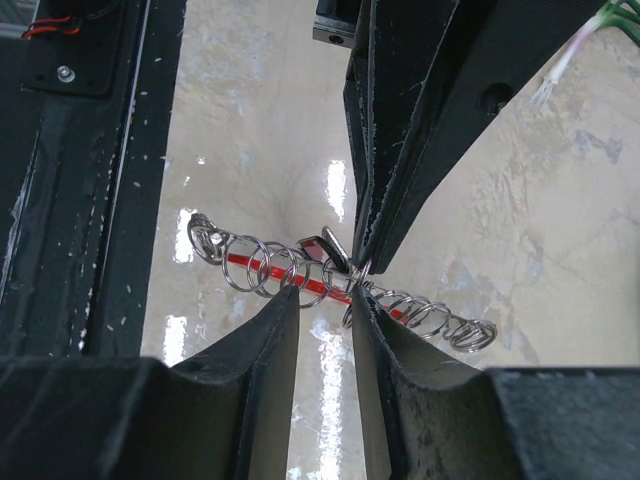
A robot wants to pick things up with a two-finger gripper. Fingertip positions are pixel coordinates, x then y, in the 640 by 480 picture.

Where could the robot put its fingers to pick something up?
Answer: [[272, 315], [277, 221]]

